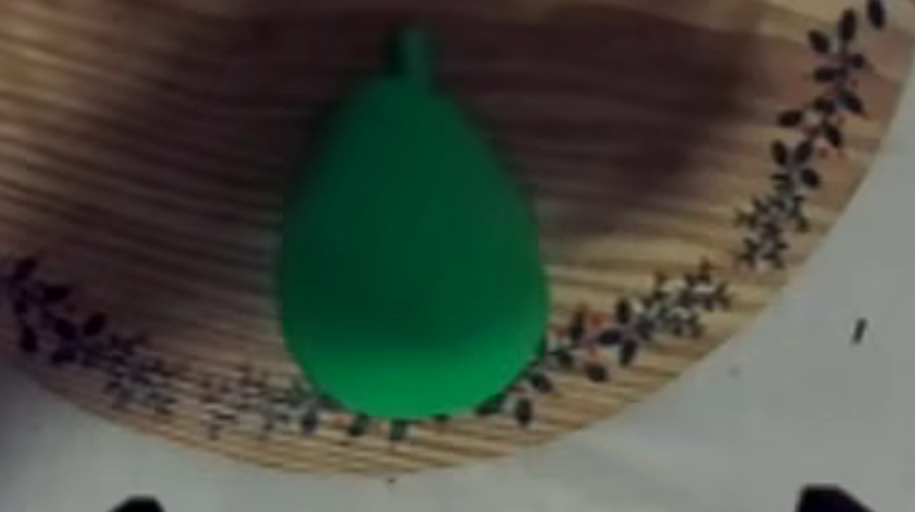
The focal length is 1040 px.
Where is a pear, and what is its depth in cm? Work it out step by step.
Pixel: (409, 273)
Endpoints: (321, 136), (487, 400)
Span in the image = sqrt((487 - 321)^2 + (400 - 136)^2) = 312 px
Actual span ≈ 7.0 cm
Depth = focal length * actual span / span in the image = 1040 * 7.0 / 312 = 23.3 cm
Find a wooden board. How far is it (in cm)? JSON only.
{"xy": [134, 41], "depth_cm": 23.6}
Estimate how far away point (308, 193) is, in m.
0.23
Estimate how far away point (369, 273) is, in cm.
21.4
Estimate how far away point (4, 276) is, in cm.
24.1
